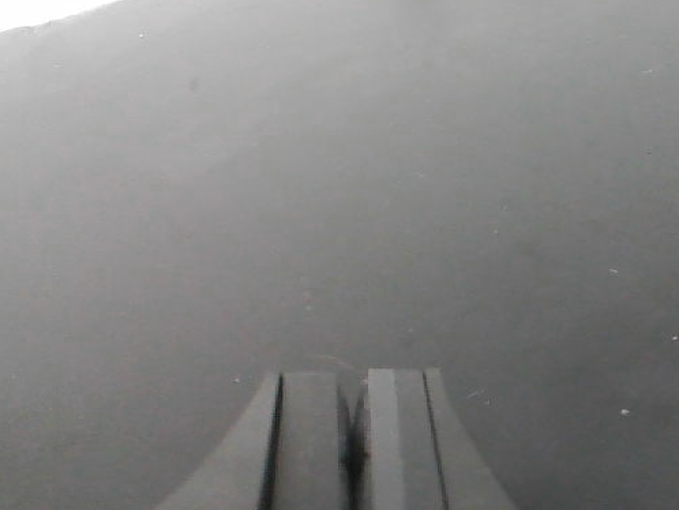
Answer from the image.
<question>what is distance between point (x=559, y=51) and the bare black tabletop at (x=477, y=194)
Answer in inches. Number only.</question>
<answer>6.4</answer>
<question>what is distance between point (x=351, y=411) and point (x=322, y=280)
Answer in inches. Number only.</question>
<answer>8.1</answer>
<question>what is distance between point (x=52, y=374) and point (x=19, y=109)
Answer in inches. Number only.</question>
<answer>14.7</answer>
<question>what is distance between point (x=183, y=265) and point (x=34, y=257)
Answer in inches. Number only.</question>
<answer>4.2</answer>
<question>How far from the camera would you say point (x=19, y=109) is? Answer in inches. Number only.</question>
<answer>23.6</answer>
